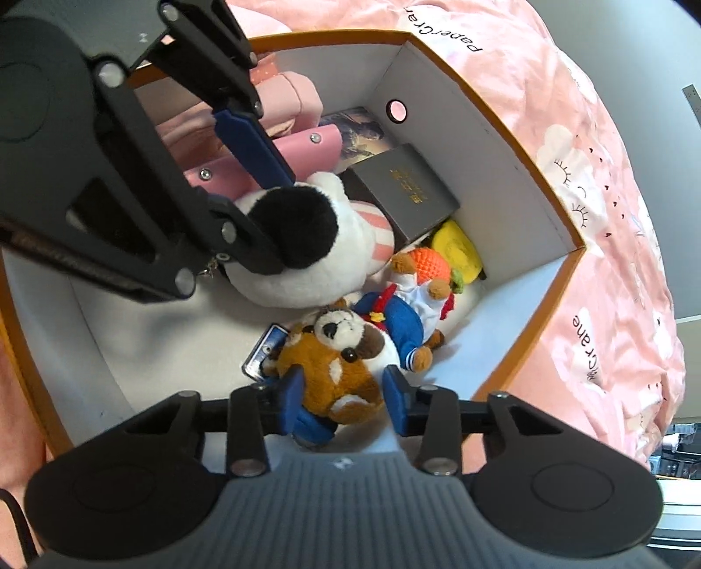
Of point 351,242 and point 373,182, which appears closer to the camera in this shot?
point 351,242

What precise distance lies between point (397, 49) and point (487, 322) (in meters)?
0.221

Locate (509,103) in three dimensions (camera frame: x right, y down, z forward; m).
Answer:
(0.212, -0.243, 0.326)

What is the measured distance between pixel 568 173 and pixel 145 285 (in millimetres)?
576

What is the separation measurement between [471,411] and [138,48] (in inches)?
5.60

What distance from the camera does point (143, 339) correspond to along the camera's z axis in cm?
16.2

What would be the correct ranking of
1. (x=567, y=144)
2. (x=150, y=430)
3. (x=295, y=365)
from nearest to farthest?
(x=150, y=430)
(x=295, y=365)
(x=567, y=144)

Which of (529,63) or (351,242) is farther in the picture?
(529,63)

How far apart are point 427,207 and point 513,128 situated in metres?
0.220

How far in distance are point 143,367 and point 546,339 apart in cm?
38.0

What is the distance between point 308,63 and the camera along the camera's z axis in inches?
6.94

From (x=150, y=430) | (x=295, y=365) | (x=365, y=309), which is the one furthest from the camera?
(x=365, y=309)

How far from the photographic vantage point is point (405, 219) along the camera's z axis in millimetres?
229

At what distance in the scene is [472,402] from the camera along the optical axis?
9.2 centimetres

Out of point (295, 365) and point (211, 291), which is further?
point (211, 291)

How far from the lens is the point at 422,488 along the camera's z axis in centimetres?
4.8

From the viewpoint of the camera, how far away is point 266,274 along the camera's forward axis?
139 mm

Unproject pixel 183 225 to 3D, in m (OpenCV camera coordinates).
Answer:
(-0.042, -0.018, 0.079)

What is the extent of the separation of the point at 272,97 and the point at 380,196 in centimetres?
10.6

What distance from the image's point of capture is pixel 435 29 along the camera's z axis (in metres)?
0.344

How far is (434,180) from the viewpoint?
252mm

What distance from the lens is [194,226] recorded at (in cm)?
8.0

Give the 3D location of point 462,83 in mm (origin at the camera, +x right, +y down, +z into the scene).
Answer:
(87, -154, 192)
